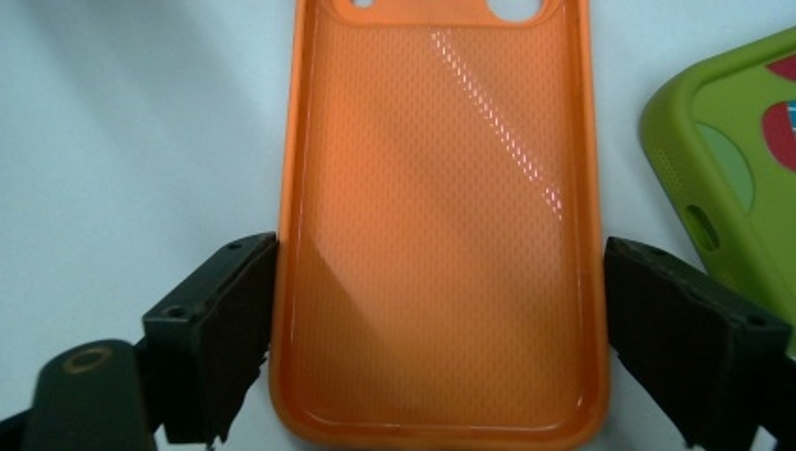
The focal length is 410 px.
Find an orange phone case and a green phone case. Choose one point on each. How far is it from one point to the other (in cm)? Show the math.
Orange phone case: at (442, 141), depth ≈ 9.3 cm
Green phone case: at (733, 160), depth ≈ 9.5 cm
Gap across the image ≈ 6.9 cm
Depth gap = 9.5 - 9.3 = 0.2 cm
Distance = √(gap across the image² + depth gap²) = √(6.9² + 0.2²) = 6.9 cm
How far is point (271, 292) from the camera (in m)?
0.083
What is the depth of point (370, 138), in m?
0.094
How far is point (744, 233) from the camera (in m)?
0.091
